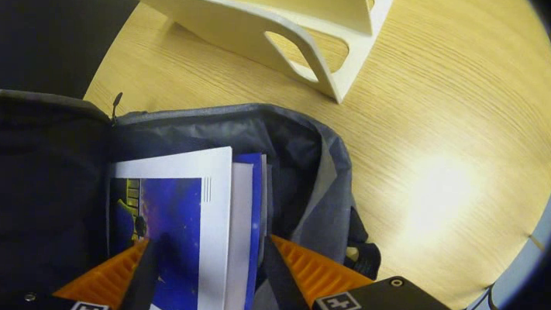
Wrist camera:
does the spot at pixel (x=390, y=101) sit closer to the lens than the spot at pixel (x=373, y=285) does No
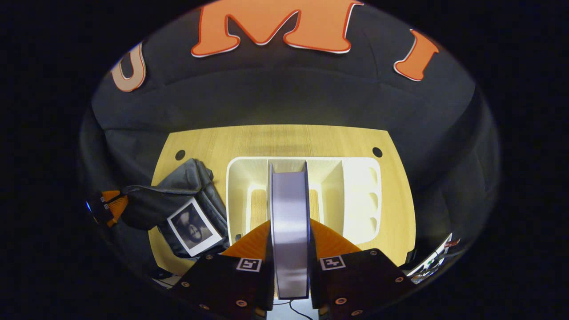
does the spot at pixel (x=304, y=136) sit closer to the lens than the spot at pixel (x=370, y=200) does No
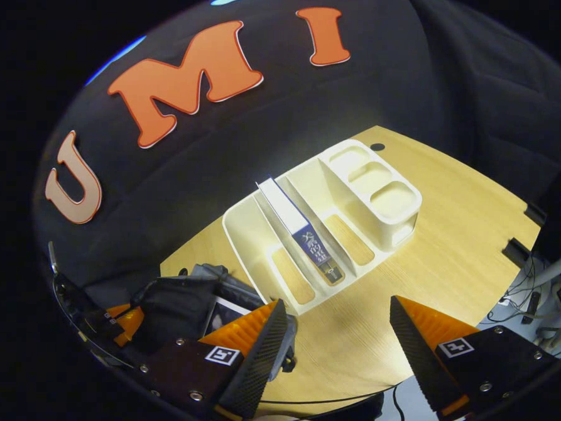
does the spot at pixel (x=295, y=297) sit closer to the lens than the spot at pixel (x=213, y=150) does Yes
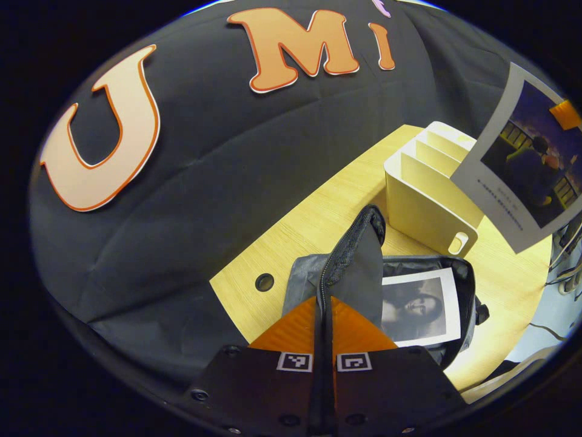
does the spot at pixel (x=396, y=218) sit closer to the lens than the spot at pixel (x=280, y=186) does Yes
